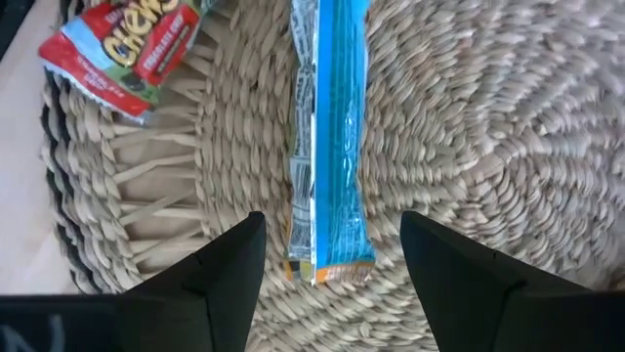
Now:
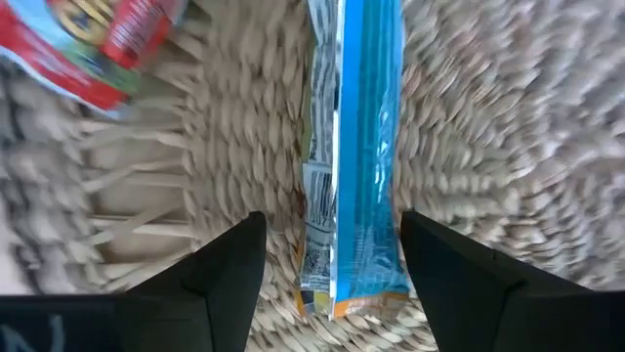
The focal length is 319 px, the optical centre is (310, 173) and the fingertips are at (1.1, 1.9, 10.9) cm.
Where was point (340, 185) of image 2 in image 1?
[317, 174]
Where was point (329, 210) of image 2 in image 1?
[309, 193]
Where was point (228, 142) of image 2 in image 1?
[230, 142]
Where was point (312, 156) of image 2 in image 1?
[296, 152]
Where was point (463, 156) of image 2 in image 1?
[419, 153]
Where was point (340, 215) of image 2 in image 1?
[318, 198]
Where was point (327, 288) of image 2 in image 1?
[309, 257]
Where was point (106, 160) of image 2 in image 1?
[133, 157]
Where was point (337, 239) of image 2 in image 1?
[316, 217]
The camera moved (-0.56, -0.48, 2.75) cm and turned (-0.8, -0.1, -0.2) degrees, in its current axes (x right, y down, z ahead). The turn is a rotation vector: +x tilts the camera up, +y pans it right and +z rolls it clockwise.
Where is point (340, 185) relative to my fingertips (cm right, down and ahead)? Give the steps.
Same point in image 1: (317, 174)
Lens distortion: small
Corrected for the turn = (317, 174) rotated by (0.8, 0.1, 0.2) degrees = (318, 170)
Disparity in x = 318 - 340 = -22 px
Pixels from centre = 318 - 310 = 8 px
Depth = (focal length * move right - pixels from centre * move ahead) / disparity = (319 * (-0.56) - 8 * 2.75) / (-22) = (-178.64 - 22) / (-22) = -200.64 / (-22) = 9.1 cm
Right of the camera = (x - centre x) * depth / focal length = (340 - 310) * 9.1 / 319 = 0.9 cm
Down from the camera = (y - centre y) * depth / focal length = (185 - 173) * 9.1 / 319 = 0.3 cm
From the fingertips = (right, down, depth) - fingertips = (0.9, 0.3, 9.1) - (1.1, 1.9, 10.9) = (-0.2, -1.6, -1.8) cm
If I closed now, would that point be between the fingertips? no
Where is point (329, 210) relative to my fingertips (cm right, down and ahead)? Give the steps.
Same point in image 1: (309, 193)
Lens distortion: small
Corrected for the turn = (309, 193) rotated by (0.8, 0.1, 0.2) degrees = (309, 189)
Disparity in y = 189 - 210 = -21 px
Pixels from centre = 189 - 173 = 16 px
Depth = (focal length * move down - pixels from centre * move ahead) / disparity = (319 * (-0.48) - 16 * 2.75) / (-21) = (-153.12 - 44) / (-21) = -197.12 / (-21) = 9.4 cm
Right of the camera = (x - centre x) * depth / focal length = (329 - 310) * 9.4 / 319 = 0.6 cm
Down from the camera = (y - centre y) * depth / focal length = (210 - 173) * 9.4 / 319 = 1.1 cm
From the fingertips = (right, down, depth) - fingertips = (0.6, 1.1, 9.4) - (1.1, 1.9, 10.9) = (-0.5, -0.8, -1.5) cm
If I closed now, would that point be between the fingertips? maybe
